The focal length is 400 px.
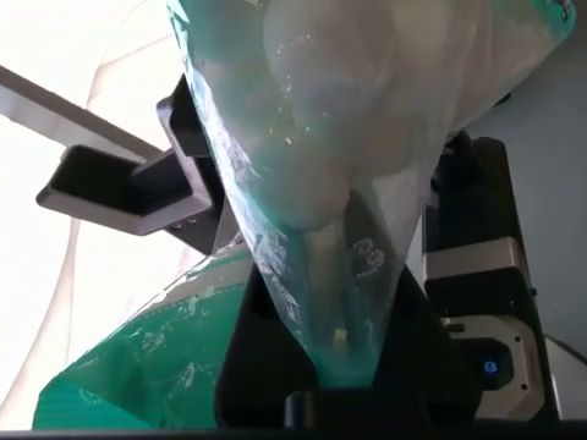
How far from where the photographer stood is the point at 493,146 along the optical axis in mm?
660

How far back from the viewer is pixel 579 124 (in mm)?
1396

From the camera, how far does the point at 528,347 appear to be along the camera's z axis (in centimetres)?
52.5

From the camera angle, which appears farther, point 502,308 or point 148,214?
point 502,308

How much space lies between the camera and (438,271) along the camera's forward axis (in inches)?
25.42

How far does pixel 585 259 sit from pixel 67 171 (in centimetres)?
135.3

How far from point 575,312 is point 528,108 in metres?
0.862

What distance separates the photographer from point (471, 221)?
647 mm

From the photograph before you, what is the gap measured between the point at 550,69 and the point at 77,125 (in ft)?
5.689

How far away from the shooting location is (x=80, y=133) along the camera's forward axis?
3.922 feet

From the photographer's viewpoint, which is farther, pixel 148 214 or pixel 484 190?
pixel 484 190

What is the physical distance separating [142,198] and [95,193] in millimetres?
32

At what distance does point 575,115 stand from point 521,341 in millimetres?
1249

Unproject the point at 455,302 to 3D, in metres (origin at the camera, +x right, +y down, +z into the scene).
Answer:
(0.244, 0.125, 0.611)

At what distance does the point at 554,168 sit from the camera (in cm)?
139.0

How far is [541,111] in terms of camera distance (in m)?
1.547

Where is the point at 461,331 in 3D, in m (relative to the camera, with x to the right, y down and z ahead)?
(0.239, 0.159, 0.574)

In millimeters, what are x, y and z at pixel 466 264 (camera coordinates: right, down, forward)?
(264, 68, 619)

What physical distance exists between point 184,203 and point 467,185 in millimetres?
545

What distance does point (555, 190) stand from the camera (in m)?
1.346
